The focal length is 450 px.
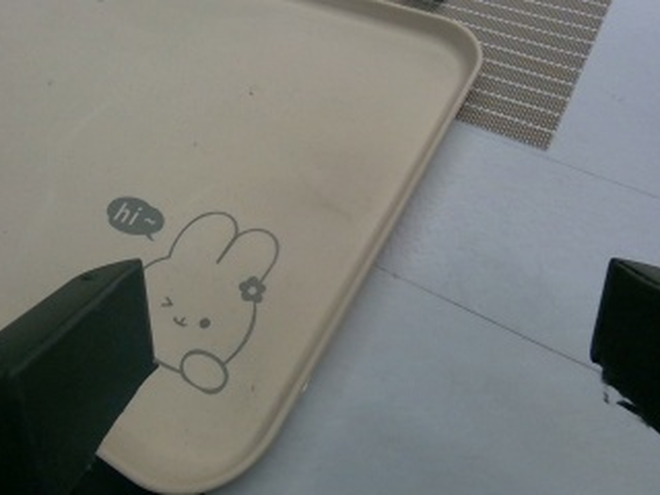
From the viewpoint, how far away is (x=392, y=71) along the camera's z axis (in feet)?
0.820

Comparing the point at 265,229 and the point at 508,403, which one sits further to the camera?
the point at 265,229

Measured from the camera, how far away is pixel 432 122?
0.755 feet

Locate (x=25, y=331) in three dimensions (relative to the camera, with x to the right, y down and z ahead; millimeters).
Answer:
(-43, 12, 63)

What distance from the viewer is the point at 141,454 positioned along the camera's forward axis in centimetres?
16.4

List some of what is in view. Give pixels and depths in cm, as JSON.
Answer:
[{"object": "rabbit", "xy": [207, 300], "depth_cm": 19.2}]

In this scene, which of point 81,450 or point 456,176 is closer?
point 81,450

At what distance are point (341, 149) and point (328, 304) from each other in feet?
0.272

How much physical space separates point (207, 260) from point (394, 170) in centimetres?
9.8

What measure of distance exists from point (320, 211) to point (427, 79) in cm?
10.1

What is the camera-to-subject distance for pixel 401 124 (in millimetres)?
231

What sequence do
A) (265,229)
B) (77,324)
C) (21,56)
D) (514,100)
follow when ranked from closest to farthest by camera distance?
1. (77,324)
2. (265,229)
3. (514,100)
4. (21,56)

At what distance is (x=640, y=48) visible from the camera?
251 mm

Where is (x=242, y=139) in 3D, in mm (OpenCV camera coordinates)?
(-46, -57, 234)

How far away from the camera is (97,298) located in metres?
0.072

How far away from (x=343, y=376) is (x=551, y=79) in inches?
7.73

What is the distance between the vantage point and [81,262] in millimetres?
204

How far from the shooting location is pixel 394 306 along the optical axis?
18.7cm
